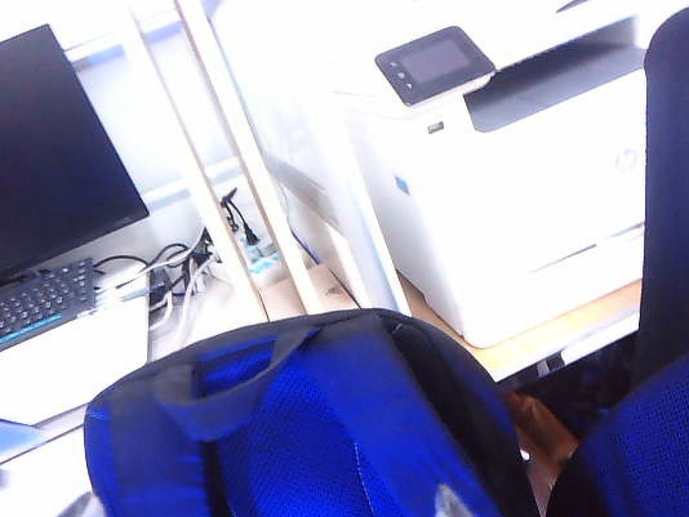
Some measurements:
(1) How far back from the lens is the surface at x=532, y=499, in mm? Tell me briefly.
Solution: Around 432 mm.
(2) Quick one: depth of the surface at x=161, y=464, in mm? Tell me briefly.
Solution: Somewhere near 394 mm.
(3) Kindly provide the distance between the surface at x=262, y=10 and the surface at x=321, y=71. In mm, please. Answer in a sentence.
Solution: My estimate is 95 mm.
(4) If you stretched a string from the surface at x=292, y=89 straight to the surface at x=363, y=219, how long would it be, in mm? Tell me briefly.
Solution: Looks like 144 mm.
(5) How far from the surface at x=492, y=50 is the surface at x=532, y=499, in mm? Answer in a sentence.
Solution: It comes to 437 mm.
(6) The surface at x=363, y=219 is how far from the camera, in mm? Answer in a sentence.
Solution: That's 545 mm.
